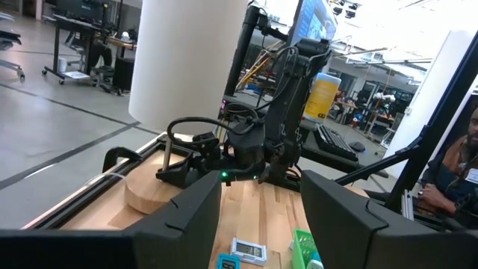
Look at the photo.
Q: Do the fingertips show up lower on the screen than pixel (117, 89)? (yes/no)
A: Yes.
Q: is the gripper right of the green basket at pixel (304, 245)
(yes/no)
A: no
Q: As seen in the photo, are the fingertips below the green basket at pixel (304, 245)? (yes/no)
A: No.
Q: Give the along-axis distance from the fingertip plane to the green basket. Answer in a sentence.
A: Counting only the direction the gripper points, the green basket is ahead of the jaw tips by 23.7 centimeters.
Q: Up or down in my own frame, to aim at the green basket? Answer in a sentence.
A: Aiming the end effector at the green basket requires, in the camera image, a move down.
